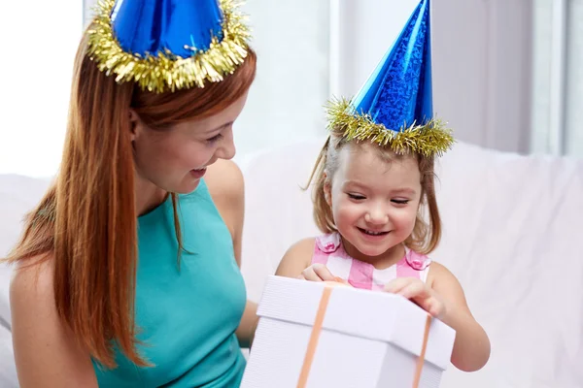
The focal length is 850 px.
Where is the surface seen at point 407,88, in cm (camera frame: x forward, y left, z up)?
(132, -18, 16)

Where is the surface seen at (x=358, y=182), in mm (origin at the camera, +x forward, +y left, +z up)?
(1318, -103, 17)

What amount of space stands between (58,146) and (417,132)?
1294 millimetres

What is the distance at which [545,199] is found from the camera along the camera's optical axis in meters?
1.89

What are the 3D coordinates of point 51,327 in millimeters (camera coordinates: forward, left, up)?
(1139, 320, -179)

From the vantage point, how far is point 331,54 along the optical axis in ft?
9.14

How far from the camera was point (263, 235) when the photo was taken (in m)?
1.87

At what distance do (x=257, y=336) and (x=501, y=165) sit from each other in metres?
1.08

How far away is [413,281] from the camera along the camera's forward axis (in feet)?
3.67

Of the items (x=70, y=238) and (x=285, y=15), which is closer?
(x=70, y=238)

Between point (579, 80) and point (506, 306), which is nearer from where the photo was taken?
point (506, 306)

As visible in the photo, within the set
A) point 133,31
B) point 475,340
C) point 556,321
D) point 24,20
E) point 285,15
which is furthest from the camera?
point 285,15

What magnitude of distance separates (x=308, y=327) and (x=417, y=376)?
15 centimetres

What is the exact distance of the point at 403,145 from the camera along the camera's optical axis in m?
1.32

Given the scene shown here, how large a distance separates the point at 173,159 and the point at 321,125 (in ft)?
5.75

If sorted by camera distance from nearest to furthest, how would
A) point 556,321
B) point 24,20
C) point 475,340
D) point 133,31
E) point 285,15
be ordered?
1. point 133,31
2. point 475,340
3. point 556,321
4. point 24,20
5. point 285,15

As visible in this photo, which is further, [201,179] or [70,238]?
[201,179]

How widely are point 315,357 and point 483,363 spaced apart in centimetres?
42

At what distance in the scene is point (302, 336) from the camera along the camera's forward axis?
1.02 metres

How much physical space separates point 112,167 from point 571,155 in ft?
7.20

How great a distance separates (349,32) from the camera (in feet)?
9.02

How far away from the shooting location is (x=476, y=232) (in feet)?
6.09

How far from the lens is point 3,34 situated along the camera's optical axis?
7.16ft
